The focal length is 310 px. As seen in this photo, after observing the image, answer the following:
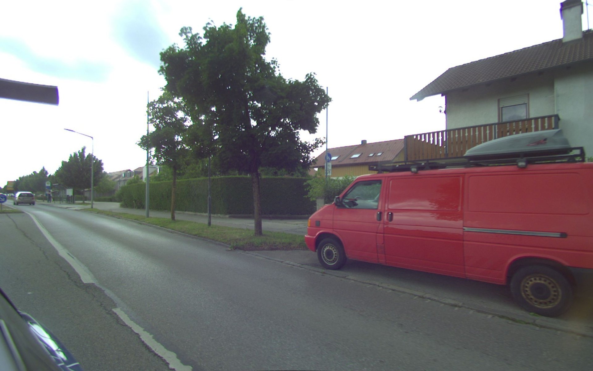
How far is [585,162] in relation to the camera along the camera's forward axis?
3.70 metres

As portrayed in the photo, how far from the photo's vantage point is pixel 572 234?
3597mm

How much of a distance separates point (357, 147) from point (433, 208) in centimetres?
3685

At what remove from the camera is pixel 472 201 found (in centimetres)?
439

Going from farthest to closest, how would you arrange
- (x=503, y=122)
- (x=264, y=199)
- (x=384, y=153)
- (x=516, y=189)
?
(x=384, y=153), (x=264, y=199), (x=503, y=122), (x=516, y=189)

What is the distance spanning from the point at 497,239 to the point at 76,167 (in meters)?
44.3

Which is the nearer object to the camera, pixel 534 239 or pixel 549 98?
pixel 534 239

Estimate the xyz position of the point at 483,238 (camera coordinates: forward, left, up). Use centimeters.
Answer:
(419, -261, -72)

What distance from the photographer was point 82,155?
38611 millimetres

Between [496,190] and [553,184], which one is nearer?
[553,184]

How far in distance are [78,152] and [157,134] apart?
111 feet

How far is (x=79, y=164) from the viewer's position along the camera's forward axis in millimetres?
38758

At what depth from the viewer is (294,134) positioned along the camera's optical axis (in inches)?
359

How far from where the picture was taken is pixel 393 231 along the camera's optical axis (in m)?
5.08

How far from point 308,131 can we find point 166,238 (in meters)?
5.88

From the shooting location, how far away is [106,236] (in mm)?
10490

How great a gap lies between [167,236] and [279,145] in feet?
17.0

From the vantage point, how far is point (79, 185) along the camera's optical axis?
3786cm

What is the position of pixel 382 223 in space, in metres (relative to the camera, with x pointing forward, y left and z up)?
(5.26, -1.55, -0.64)

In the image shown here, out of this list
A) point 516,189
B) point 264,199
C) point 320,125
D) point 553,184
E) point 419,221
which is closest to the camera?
point 553,184

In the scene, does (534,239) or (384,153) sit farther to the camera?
(384,153)

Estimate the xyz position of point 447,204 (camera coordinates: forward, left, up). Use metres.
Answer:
(4.60, -2.32, -0.28)

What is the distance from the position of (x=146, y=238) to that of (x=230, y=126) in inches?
188
